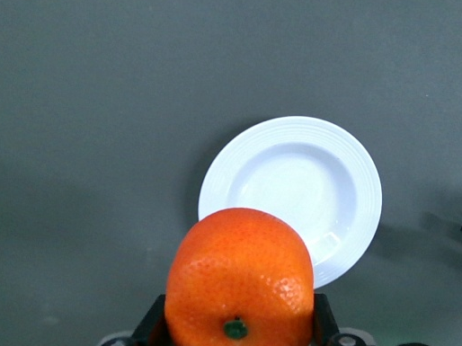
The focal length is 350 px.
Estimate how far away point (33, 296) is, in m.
0.43
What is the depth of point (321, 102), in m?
0.42
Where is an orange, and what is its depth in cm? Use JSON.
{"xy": [239, 301], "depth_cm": 12.1}
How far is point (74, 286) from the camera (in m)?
0.43
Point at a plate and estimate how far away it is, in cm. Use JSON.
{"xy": [299, 169], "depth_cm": 42.7}
